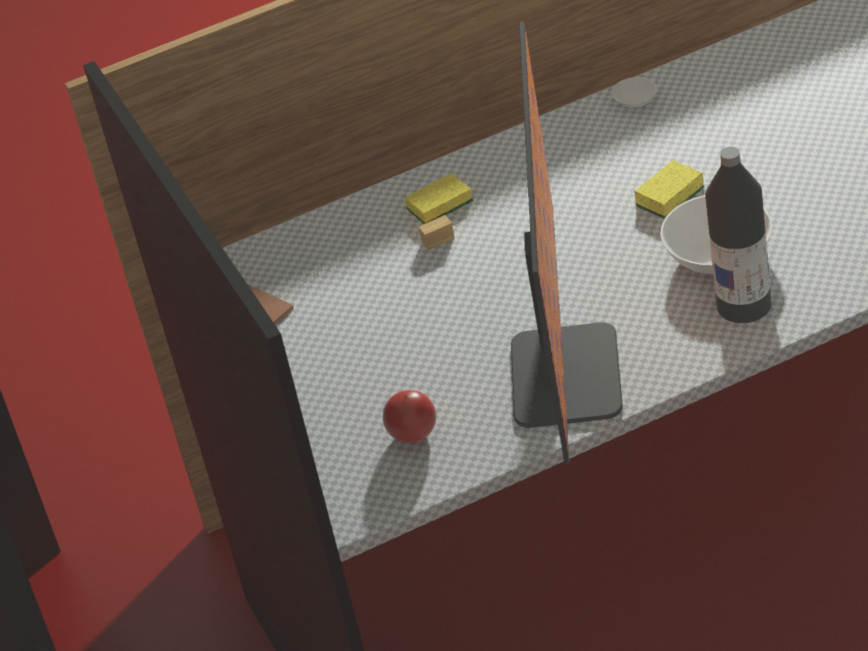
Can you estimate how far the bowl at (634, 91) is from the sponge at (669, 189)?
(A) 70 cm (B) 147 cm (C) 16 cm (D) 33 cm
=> D
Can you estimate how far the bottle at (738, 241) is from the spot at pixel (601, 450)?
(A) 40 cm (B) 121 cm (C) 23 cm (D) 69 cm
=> B
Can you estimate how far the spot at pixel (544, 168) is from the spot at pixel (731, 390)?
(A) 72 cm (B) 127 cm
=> B
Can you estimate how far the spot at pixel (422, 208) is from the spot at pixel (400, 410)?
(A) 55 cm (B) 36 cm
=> A
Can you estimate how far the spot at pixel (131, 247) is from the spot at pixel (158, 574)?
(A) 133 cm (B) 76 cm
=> B
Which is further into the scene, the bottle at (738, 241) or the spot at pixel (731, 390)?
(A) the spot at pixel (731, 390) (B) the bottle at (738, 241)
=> A
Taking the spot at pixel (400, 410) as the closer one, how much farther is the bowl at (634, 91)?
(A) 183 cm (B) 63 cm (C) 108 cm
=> B
